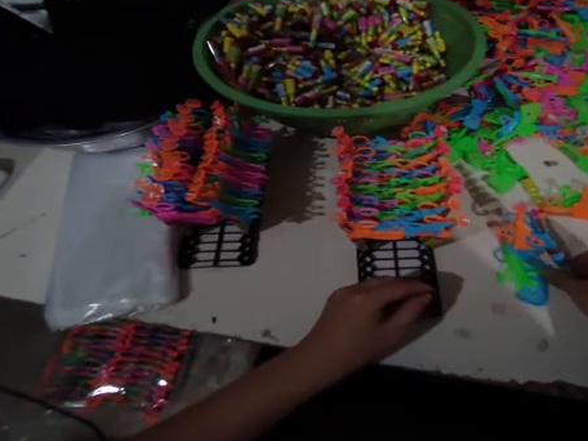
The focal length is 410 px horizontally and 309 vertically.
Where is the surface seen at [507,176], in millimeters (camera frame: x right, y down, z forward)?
(263, -68, 467)

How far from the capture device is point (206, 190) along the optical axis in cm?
39.6

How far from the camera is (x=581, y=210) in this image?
0.435 meters

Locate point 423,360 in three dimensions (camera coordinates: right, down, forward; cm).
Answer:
(12.3, 17.1, 40.9)

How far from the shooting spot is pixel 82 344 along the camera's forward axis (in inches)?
36.82

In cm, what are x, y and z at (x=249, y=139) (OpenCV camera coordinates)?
(-4.9, -11.8, 45.2)

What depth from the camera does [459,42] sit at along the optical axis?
0.465 metres

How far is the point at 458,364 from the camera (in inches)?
15.85

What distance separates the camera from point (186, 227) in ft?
1.673

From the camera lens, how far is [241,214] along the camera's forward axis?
0.426 meters

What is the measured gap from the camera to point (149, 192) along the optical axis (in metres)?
0.392

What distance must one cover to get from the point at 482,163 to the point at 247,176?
0.291 m

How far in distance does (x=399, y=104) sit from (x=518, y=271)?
0.888 ft

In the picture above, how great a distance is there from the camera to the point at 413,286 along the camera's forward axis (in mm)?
354
